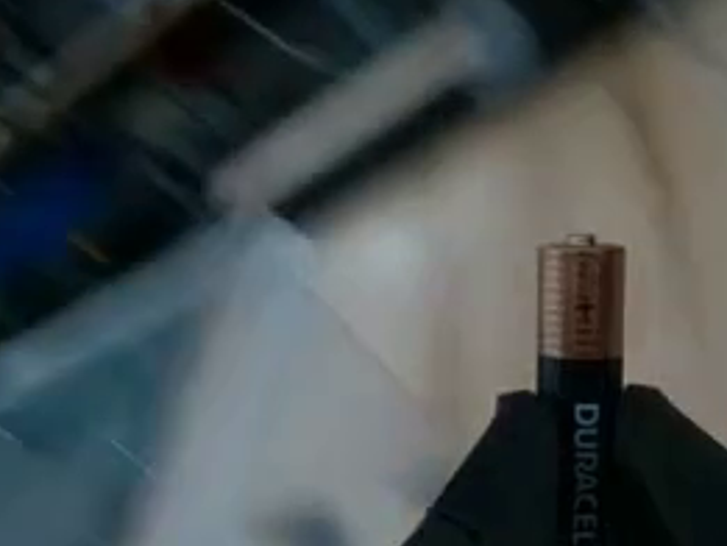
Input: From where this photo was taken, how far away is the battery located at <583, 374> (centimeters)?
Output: Roughly 9.7 centimeters from the viewpoint.
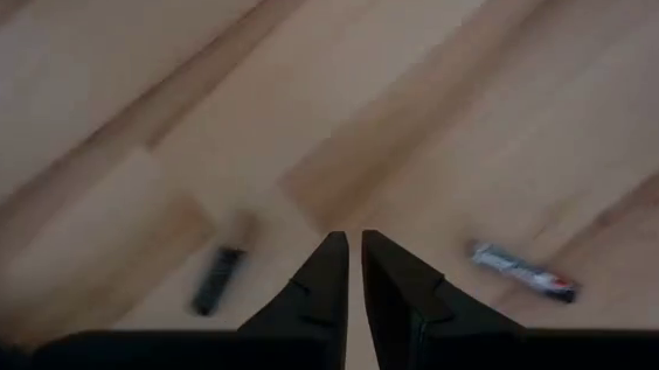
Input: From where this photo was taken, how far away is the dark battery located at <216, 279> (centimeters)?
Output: Roughly 15.1 centimeters from the viewpoint.
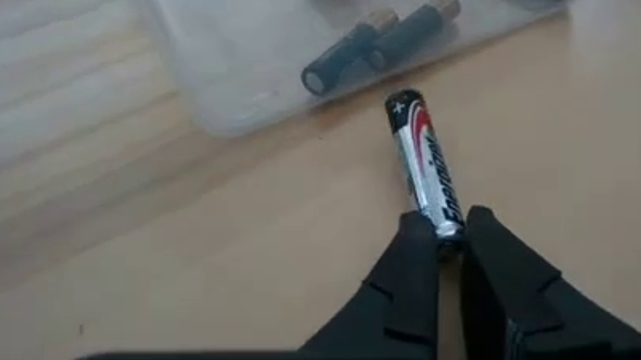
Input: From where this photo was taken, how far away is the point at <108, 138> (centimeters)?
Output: Roughly 13.4 centimeters from the viewpoint.
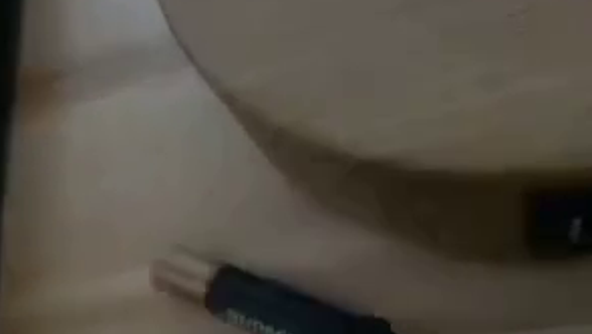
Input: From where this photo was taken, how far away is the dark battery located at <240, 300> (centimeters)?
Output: Roughly 11.8 centimeters from the viewpoint.
